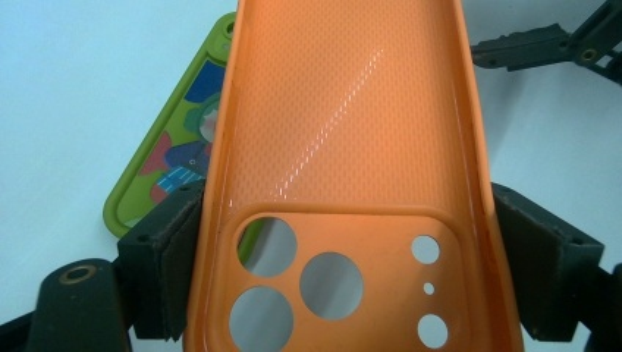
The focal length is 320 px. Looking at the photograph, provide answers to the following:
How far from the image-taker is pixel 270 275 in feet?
0.522

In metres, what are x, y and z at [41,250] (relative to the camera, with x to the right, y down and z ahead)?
(-0.135, 0.037, 0.158)

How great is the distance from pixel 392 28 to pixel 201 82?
11.9cm

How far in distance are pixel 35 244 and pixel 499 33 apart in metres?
0.310

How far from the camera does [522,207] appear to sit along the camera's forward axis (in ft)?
0.235

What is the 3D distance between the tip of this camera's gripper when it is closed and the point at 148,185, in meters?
0.103

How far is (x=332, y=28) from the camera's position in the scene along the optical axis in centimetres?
10.6

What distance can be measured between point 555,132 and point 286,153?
19.3 cm

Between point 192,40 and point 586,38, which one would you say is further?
point 192,40

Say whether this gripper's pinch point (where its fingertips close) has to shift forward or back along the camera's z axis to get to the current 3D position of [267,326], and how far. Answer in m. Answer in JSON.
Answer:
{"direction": "forward", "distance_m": 0.037}

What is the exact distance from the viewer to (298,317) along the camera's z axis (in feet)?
0.242

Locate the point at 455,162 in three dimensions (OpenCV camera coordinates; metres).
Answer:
(0.040, -0.004, 0.087)

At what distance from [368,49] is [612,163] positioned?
7.42 inches

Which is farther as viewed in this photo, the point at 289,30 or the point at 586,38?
the point at 586,38

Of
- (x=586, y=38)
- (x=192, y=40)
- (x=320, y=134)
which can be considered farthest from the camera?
(x=192, y=40)

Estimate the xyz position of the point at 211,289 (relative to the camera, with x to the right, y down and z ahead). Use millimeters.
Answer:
(-23, 26, 74)

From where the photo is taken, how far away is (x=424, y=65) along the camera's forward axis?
3.92 inches

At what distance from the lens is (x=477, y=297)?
0.243 ft

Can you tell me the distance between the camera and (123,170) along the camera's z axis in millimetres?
162

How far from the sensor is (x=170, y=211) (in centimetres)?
6.9

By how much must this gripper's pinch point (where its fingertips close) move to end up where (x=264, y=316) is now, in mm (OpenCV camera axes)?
(-32, 60, 39)

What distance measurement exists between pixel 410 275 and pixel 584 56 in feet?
0.456

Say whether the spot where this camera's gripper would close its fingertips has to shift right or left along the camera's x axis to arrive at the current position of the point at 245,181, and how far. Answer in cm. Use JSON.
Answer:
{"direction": "left", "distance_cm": 2.7}

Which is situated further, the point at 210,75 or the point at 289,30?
the point at 210,75

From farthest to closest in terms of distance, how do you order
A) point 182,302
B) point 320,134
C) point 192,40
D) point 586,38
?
1. point 192,40
2. point 586,38
3. point 320,134
4. point 182,302

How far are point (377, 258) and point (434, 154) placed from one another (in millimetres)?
34

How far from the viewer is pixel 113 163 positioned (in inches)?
6.93
